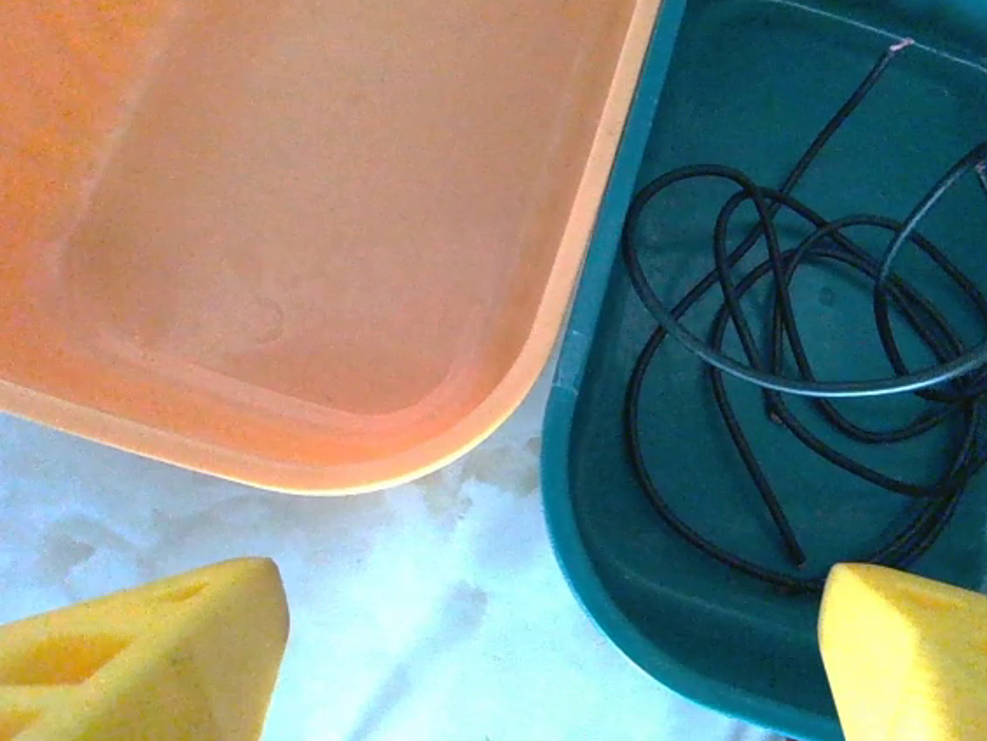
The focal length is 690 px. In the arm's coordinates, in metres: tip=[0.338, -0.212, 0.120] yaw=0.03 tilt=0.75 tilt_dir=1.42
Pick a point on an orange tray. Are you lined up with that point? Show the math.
Orange tray: at (308, 149)
Where the gripper would land, going straight down: (491, 570)
Gap right in the image ≈ -0.062 m
Gap up in the image ≈ 0.126 m
Image right, in the arm's axes = (cos(yaw), sin(yaw)) = (cos(0.03), sin(0.03)) = (1.000, 0.030)
Image up, in the arm's axes = (-sin(yaw), cos(yaw)) = (-0.030, 1.000)
Move = gap right * image right + gap up * image up = -0.062 * (1.000, 0.030) + 0.126 * (-0.030, 1.000) = (-0.066, 0.124) m
New position = tip + move = (0.338, -0.212) + (-0.066, 0.124) = (0.272, -0.088) m
Distance to move = sqrt((-0.066)^2 + 0.124^2) = 0.140 m
Lined up (within 0.02 m)? 0.140 >= 0.02, so no
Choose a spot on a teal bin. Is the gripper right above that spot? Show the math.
Teal bin: at (781, 13)
Where the gripper would land, going straight down: (491, 570)
Gap right in the image ≈ 0.098 m
Gap up in the image ≈ 0.191 m
Image right, in the arm's axes = (cos(yaw), sin(yaw)) = (cos(0.03), sin(0.03)) = (1.000, 0.030)
Image up, in the arm's axes = (-sin(yaw), cos(yaw)) = (-0.030, 1.000)
Move = gap right * image right + gap up * image up = 0.098 * (1.000, 0.030) + 0.191 * (-0.030, 1.000) = (0.092, 0.194) m
New position = tip + move = (0.338, -0.212) + (0.092, 0.194) = (0.430, -0.018) m
Distance to move = sqrt(0.092^2 + 0.194^2) = 0.215 m
Lined up (within 0.02 m)? 0.215 >= 0.02, so no
